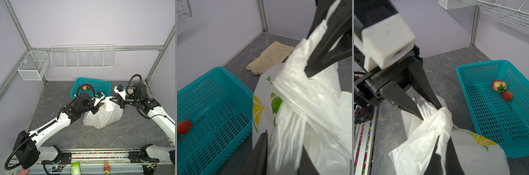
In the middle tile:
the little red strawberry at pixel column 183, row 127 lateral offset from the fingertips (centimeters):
29 left
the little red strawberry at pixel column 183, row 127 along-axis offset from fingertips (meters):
0.18
